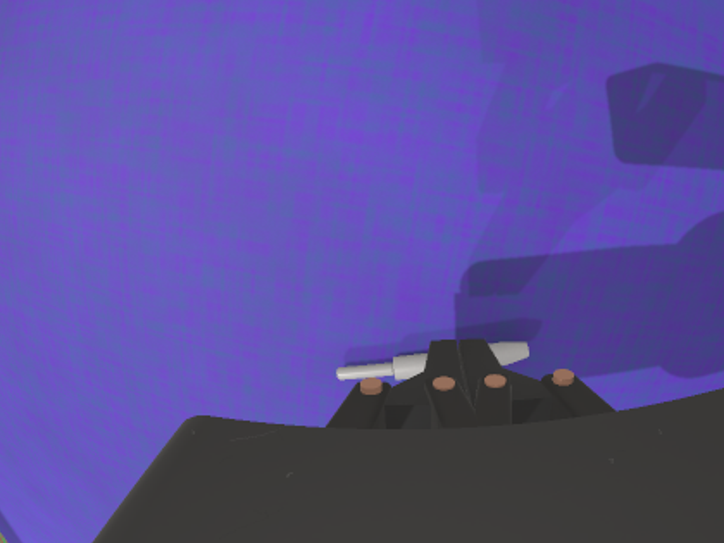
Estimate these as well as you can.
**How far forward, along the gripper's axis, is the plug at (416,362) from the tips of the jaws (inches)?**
Approximately 0.3in.

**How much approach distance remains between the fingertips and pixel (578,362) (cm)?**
Approximately 1.6cm.

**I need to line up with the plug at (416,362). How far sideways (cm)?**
Left: 1.1cm.

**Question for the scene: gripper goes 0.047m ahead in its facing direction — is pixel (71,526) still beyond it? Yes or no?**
No.

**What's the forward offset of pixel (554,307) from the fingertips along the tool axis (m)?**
Approximately 0.014m.

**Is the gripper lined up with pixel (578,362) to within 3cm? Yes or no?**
No.

